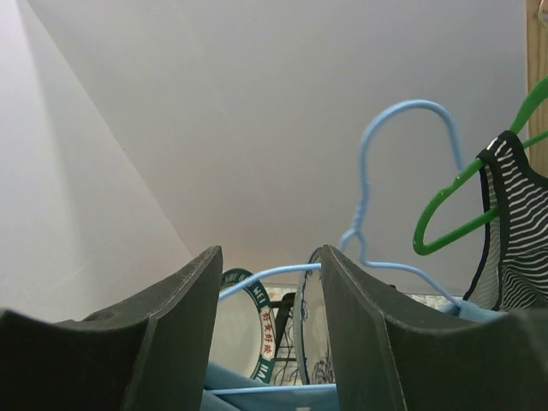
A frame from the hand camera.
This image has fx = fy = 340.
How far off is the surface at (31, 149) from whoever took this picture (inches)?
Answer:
30.8 in
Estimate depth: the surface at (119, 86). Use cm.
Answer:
84.3 cm
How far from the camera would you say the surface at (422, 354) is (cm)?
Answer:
5.0 cm
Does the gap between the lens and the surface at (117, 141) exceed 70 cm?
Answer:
yes
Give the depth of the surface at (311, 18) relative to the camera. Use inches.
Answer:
23.1 in
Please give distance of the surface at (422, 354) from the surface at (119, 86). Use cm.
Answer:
95.4 cm
